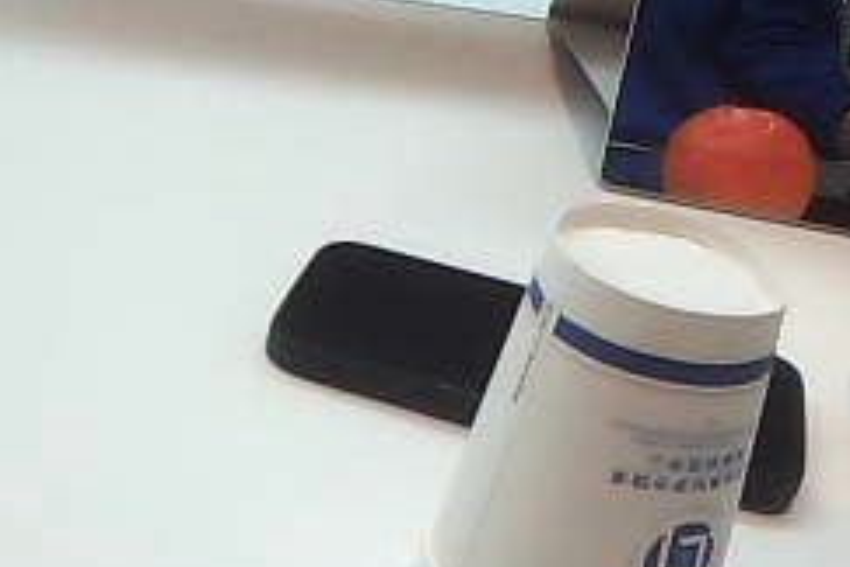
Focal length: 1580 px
Q: Which one, the black phone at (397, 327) or the orange ball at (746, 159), is not the rightmost of the two?
A: the black phone
Q: Pick the item nearer the photo's right edge: the black phone or the orange ball?
A: the orange ball
Q: With +z pointing forward from the camera, does the orange ball have the greater z coordinate compared with the cup?
A: yes
Q: If this photo were flipped upside down, would the black phone appear below the orange ball?
A: no
Q: Does moving the cup to the image centre require decreasing its x-coordinate?
A: yes
